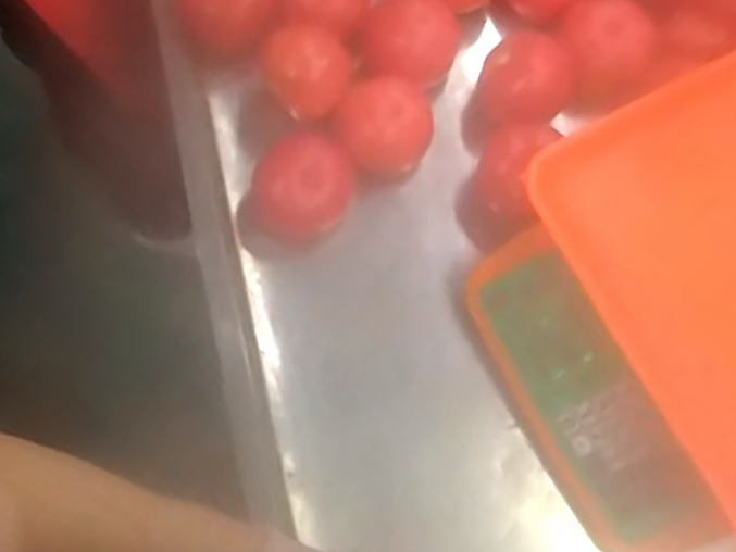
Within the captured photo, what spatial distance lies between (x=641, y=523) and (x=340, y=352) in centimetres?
23.9

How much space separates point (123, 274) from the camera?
1.504 metres

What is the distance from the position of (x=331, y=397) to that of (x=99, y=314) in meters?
0.996

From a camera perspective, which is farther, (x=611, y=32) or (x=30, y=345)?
(x=30, y=345)

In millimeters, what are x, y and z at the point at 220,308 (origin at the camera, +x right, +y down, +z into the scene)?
(-106, 23, 605)

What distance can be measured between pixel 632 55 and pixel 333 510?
0.401 m

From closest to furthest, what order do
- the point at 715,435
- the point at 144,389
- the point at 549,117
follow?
the point at 715,435 → the point at 549,117 → the point at 144,389

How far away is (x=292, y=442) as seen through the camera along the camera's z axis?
611 millimetres

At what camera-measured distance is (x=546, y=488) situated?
600 millimetres

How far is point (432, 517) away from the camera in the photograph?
60.8cm

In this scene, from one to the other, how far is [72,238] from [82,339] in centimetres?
18.2

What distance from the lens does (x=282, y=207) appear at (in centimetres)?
60.8

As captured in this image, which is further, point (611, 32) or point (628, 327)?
point (611, 32)

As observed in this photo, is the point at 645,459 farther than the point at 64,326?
No

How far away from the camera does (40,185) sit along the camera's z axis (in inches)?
59.28

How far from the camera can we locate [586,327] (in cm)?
56.4

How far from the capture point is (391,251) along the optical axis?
637 millimetres

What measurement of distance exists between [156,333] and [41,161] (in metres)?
0.372

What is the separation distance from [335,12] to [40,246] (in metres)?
1.052

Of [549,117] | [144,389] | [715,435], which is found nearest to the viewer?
[715,435]

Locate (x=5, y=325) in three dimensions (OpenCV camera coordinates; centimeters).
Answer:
(-64.9, 8.8, 151.1)

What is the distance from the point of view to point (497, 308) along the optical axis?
1.960 feet

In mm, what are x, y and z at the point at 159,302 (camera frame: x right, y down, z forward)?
(-369, 47, 1485)
